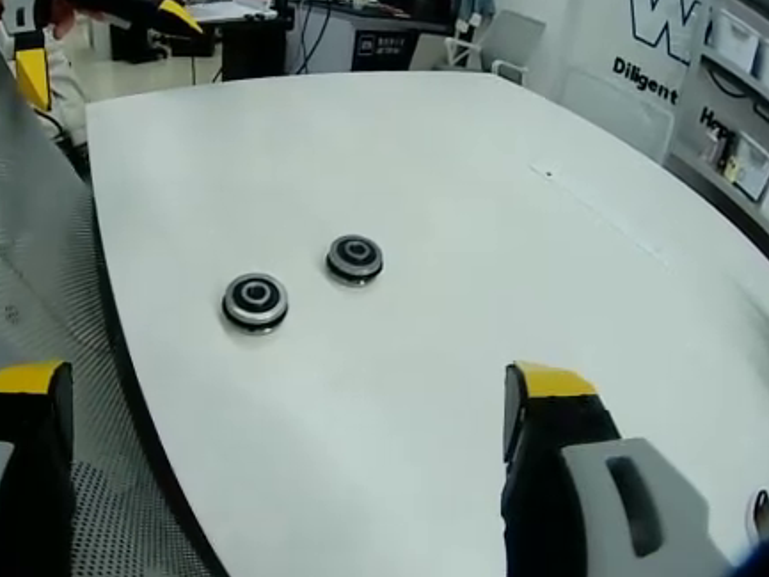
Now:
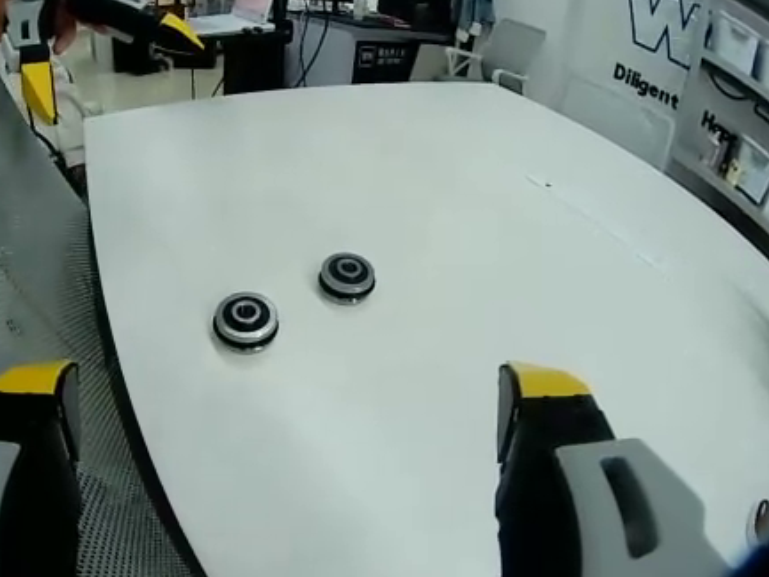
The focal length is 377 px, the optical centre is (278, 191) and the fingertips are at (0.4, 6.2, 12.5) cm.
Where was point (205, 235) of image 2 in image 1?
[210, 217]
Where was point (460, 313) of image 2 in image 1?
[465, 299]
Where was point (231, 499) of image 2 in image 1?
[242, 483]
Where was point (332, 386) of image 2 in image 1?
[342, 368]
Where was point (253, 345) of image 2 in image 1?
[262, 326]
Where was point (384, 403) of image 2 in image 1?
[393, 387]
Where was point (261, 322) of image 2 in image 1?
[271, 303]
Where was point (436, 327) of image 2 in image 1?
[441, 312]
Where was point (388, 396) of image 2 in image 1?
[396, 380]
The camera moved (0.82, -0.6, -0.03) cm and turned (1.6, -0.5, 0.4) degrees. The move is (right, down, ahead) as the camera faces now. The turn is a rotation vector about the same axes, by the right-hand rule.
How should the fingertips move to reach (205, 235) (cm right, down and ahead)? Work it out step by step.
Match in image 1: (210, 217)
Lens distortion: small
Without the rotation = (210, 217) rotated by (-1.6, 0.5, -0.4) degrees = (213, 228)
Shift in x = 213 - 205 = 8 px, too small to triangulate
Depth ≈ 33.8 cm
Right of the camera ≈ -6.7 cm
Down from the camera ≈ 4.0 cm
Offset = (right, down, depth) - fingertips = (-6.7, 4.0, 33.8) - (0.4, 6.2, 12.5) = (-7.1, -2.2, 21.3) cm
If I closed now, would that point be between the fingertips? no
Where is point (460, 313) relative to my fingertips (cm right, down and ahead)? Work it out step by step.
Match in image 1: (465, 299)
Lens distortion: significant, but it mostly cancels in the depth
Without the rotation = (465, 299) rotated by (-1.6, 0.5, -0.4) degrees = (472, 310)
Shift in x = 472 - 460 = 12 px
Pixels from centre = 472 - 278 = 194 px
Depth = (focal length * move right - pixels from centre * move ahead) / shift = (377 * 0.82 - 194 * (-0.03)) / 12 = (309.14 - (-5.82)) / 12 = 314.96 / 12 = 26.2 cm
Right of the camera ≈ 14.4 cm
Down from the camera ≈ 9.6 cm
Offset = (right, down, depth) - fingertips = (14.4, 9.6, 26.2) - (0.4, 6.2, 12.5) = (14.0, 3.4, 13.7) cm
If I closed now, would that point be between the fingertips? no
